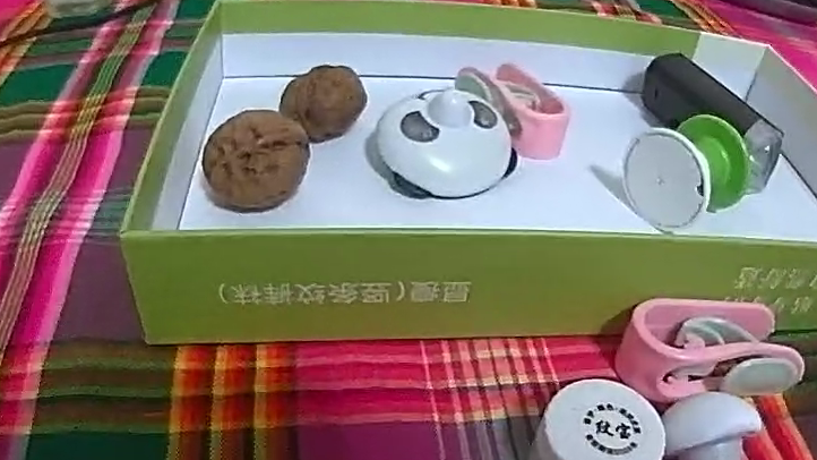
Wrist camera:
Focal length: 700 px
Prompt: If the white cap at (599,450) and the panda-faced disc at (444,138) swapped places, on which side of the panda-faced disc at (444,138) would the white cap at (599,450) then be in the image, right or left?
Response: Left.

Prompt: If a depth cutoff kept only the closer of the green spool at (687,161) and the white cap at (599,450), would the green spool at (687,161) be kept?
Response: No.

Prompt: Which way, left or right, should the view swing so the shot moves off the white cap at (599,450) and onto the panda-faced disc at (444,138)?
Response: Left.

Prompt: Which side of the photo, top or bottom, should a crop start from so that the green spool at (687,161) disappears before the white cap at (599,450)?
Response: Top.

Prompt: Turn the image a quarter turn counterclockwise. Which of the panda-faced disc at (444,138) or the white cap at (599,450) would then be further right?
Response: The white cap.

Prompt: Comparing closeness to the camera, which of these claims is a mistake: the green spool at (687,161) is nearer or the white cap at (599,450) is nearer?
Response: The green spool is nearer.

